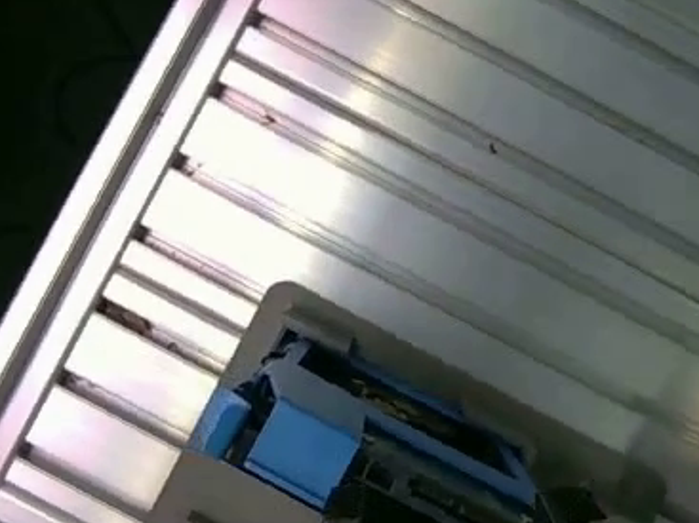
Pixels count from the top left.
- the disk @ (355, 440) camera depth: 215 mm
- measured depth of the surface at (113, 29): 1181 mm
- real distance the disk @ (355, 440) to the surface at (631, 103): 241 mm
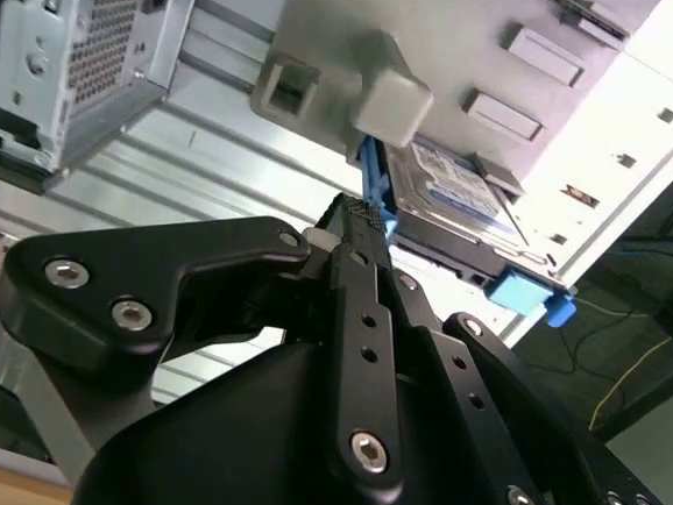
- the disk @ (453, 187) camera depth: 279 mm
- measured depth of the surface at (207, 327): 102 mm
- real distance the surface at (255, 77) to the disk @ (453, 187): 167 mm
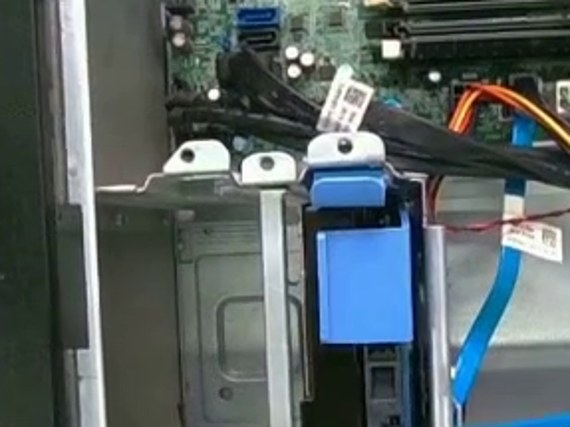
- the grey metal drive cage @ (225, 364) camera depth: 339 mm
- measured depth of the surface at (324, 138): 179 mm
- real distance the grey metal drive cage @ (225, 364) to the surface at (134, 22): 145 mm
